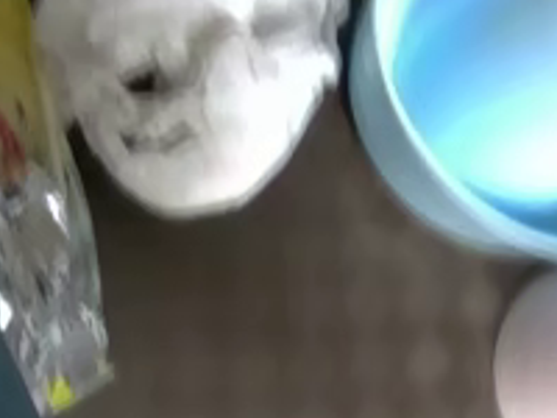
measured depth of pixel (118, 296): 0.254 m
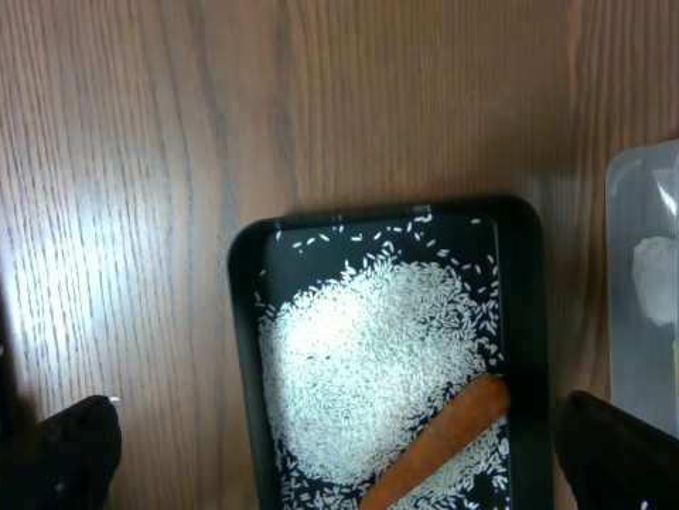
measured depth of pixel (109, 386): 0.296 m
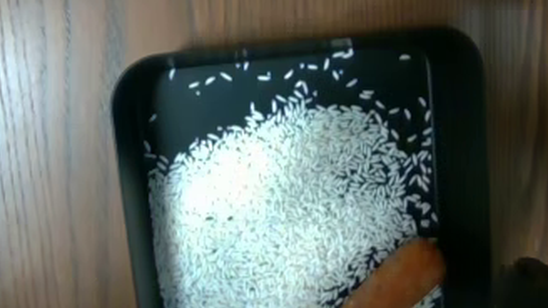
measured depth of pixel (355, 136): 0.316 m
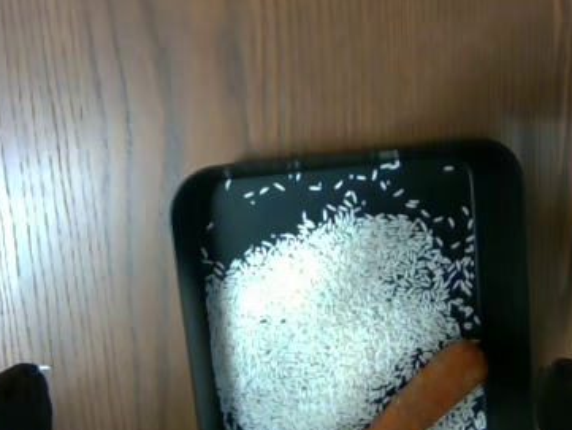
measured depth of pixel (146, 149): 0.292 m
